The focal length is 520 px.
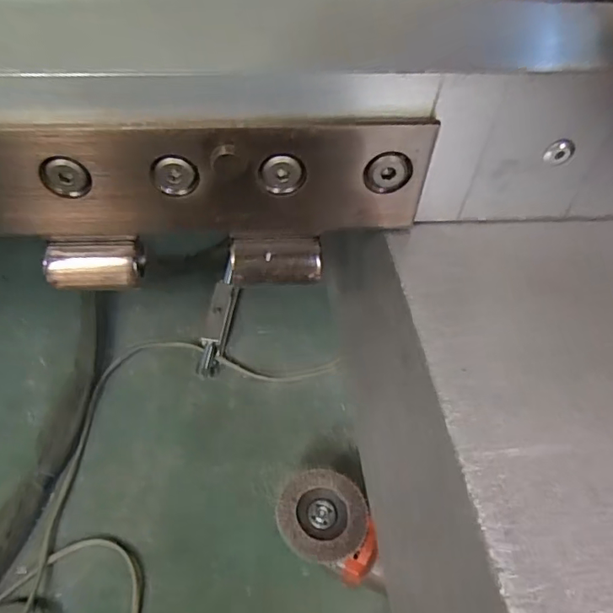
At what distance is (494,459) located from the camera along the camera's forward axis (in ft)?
0.412

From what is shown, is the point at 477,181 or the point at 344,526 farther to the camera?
the point at 344,526

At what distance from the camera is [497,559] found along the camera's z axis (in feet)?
0.365

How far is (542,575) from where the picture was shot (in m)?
0.110

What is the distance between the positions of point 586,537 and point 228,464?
61.1cm

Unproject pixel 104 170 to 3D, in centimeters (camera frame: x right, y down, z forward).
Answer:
(-5.9, -3.9, 14.7)

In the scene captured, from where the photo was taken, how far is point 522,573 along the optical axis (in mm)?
110

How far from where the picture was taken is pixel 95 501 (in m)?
0.638

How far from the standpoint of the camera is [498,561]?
0.111 metres

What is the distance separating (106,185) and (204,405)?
0.614m

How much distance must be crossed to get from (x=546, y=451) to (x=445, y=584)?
0.147 feet

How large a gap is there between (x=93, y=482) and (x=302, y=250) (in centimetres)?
60.0

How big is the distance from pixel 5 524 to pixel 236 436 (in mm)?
296

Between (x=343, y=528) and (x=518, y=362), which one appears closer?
(x=518, y=362)

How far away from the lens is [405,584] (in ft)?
0.566

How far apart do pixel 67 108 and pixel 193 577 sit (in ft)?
1.939

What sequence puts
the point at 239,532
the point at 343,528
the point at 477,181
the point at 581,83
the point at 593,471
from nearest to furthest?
the point at 593,471, the point at 581,83, the point at 477,181, the point at 343,528, the point at 239,532

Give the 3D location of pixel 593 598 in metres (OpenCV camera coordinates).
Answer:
(0.055, 0.057, 0.108)

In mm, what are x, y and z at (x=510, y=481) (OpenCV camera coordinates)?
(45, 39, 122)

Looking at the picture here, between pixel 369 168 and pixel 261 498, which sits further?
pixel 261 498

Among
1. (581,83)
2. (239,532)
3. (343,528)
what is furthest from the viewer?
(239,532)

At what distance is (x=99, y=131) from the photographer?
138 millimetres

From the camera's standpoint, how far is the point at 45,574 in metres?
0.583
